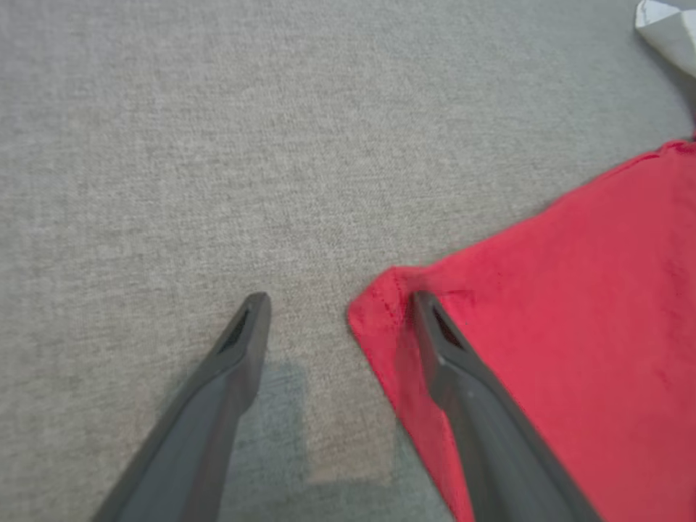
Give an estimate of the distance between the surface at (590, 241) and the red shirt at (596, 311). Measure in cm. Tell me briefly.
approx 2.9cm
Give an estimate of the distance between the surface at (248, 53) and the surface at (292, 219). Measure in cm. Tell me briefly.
approx 7.5cm
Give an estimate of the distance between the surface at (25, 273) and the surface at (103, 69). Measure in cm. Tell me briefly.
approx 7.5cm
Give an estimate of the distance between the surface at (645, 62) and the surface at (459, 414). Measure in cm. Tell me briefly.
approx 30.8cm
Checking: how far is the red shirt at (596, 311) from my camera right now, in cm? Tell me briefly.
That's 12.9cm.
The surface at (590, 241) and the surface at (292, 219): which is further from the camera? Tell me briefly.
I'd go with the surface at (590, 241).
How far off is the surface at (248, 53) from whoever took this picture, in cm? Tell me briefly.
The camera is 14.1cm from the surface at (248, 53).
